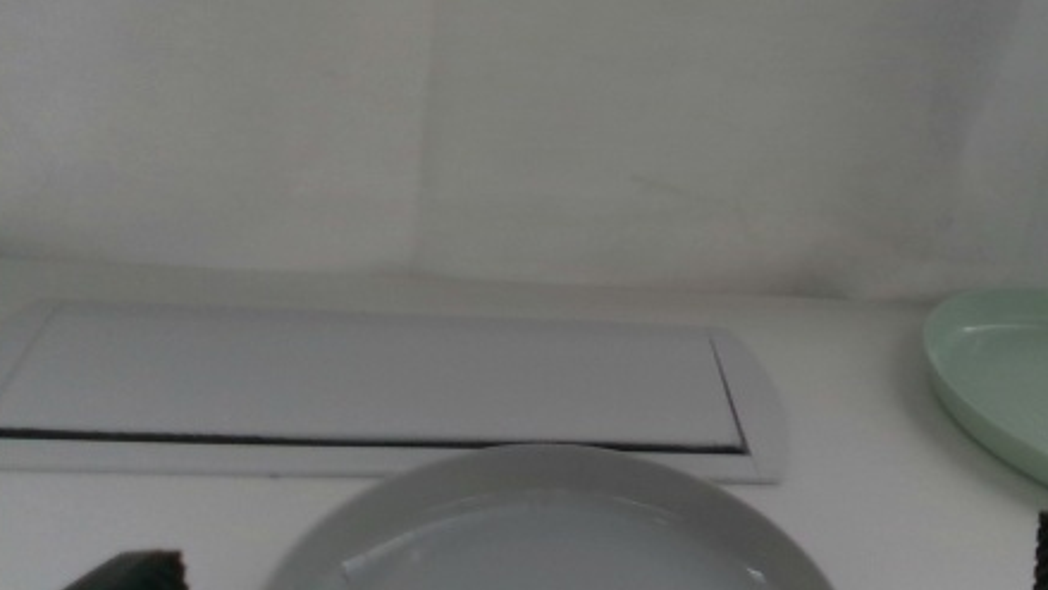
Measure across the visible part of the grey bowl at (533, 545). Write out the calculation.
Physical size ~ 16.1 cm
Edges: (304, 536), (786, 536)
Size in the image = 786 - 304 = 482 px
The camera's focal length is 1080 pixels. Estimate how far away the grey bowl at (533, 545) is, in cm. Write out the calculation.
Depth = focal length * physical size / size in the image = 1080 * 16.1 / 482 = 36.1 cm
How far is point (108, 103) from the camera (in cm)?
49.5
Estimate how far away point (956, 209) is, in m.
0.591
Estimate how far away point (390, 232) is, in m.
0.543
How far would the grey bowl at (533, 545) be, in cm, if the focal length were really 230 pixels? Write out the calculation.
Depth = focal length * physical size / size in the image = 230 * 16.1 / 482 = 7.7 cm
